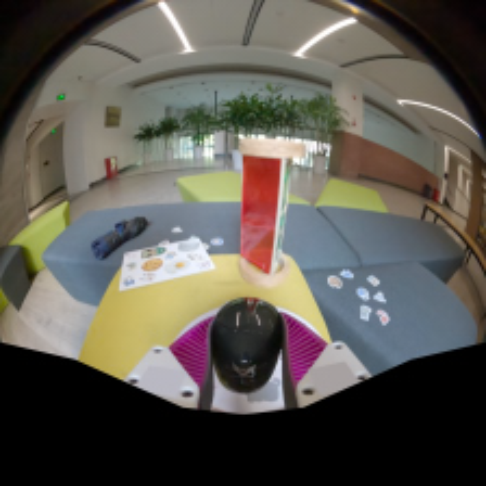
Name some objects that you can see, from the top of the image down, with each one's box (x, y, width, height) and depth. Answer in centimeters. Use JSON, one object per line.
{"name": "green potted plant", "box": [302, 93, 45, 81], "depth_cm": 314.9}
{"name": "green potted plant", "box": [182, 104, 33, 57], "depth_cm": 500.7}
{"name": "green potted plant", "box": [156, 117, 24, 44], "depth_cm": 501.1}
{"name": "green potted plant", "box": [135, 122, 21, 43], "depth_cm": 496.4}
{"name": "red wooden display stand", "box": [239, 139, 67, 137], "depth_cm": 25.0}
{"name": "red fire extinguisher box", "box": [104, 156, 13, 24], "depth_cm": 380.7}
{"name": "green ottoman", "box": [178, 171, 132, 35], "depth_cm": 109.7}
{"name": "green ottoman", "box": [315, 178, 73, 35], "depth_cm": 111.0}
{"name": "dark blue folded umbrella", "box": [91, 217, 57, 43], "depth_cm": 54.5}
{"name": "small sticker", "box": [328, 276, 15, 13], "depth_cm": 42.0}
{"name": "small sticker", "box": [124, 276, 11, 10], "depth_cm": 33.9}
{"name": "small sticker", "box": [356, 286, 13, 16], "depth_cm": 37.4}
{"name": "small sticker", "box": [360, 306, 11, 15], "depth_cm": 33.1}
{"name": "small sticker", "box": [375, 310, 16, 15], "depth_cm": 31.1}

